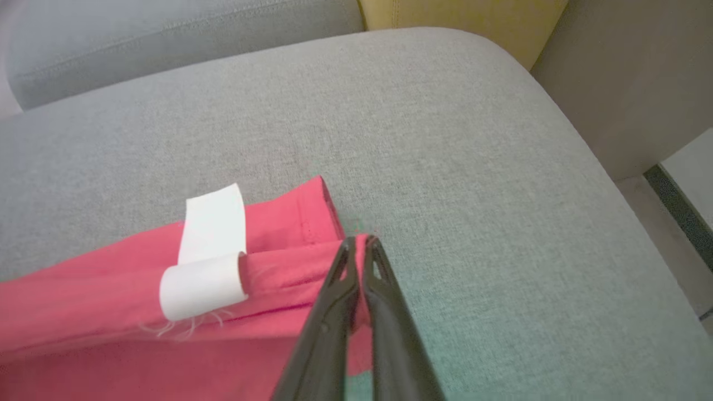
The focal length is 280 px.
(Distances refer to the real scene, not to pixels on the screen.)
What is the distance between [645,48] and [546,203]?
358 millimetres

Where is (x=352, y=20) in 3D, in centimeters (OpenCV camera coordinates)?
(-0.7, -32.4, 43.3)

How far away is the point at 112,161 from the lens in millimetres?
202

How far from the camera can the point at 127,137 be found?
0.707ft

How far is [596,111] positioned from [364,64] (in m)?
0.415

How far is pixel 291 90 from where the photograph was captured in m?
0.236

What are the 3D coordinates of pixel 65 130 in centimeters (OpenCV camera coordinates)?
(-25.5, -8.1, 22.8)

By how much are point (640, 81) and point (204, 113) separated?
0.539 m

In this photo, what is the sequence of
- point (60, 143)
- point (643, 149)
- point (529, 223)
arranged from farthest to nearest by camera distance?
point (643, 149)
point (60, 143)
point (529, 223)

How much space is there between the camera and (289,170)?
0.193 meters

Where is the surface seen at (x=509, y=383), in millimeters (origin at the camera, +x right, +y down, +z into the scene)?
(78, 83, 138)

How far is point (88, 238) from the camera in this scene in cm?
17.2

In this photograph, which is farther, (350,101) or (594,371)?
(350,101)

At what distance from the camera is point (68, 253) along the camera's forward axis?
167 millimetres

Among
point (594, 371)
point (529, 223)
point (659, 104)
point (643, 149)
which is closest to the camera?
point (594, 371)

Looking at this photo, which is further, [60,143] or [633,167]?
[633,167]

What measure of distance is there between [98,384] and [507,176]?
26.7cm

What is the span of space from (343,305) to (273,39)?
1.489 feet

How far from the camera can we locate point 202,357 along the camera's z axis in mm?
132

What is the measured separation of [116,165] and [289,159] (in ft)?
0.432

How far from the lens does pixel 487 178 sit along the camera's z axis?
7.56 inches

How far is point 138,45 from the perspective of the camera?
364 mm
